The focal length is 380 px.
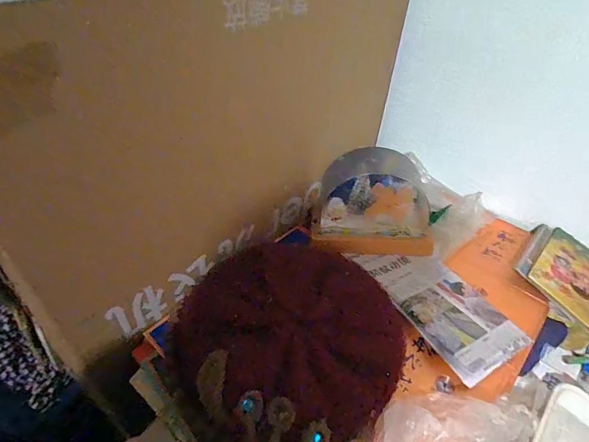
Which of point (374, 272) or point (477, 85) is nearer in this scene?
point (374, 272)

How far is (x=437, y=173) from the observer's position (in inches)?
26.48

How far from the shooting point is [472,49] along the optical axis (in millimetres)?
601

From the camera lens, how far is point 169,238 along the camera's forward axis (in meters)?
0.400

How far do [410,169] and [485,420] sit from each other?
291 mm

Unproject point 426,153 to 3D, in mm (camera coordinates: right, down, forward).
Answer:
(232, -118, 667)

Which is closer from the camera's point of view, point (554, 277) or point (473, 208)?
point (554, 277)

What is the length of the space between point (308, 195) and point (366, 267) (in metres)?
0.135

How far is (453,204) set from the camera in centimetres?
58.2

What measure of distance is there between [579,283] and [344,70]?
415mm

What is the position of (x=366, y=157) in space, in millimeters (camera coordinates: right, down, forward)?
(92, -82, 488)

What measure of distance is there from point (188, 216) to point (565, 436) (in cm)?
43.8

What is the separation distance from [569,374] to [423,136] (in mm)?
406

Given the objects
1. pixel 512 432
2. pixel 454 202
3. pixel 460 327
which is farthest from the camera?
pixel 454 202

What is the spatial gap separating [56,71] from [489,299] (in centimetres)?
50.0

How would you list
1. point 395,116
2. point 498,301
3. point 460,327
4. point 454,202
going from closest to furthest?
point 460,327 → point 498,301 → point 454,202 → point 395,116

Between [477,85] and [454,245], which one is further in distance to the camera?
[477,85]

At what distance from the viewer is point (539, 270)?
1.614 ft

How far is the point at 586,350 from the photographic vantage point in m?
0.451

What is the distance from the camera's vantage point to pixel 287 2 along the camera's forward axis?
358mm

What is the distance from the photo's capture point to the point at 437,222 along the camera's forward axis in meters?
0.555

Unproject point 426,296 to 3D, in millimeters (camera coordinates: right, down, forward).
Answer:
(158, 90, 451)

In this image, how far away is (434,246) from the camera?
52.2 centimetres
